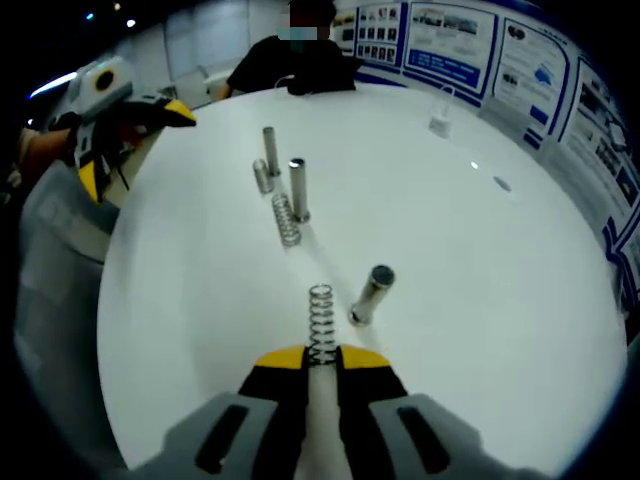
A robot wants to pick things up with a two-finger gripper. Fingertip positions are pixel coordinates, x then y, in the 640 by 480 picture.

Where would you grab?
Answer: [[266, 201], [330, 187]]

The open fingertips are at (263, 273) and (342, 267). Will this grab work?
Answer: No

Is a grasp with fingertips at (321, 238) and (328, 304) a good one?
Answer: No

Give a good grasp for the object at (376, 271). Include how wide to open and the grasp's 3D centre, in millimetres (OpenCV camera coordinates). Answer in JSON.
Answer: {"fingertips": [[366, 276], [375, 329]], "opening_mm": 33, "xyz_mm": [26, 31, 112]}

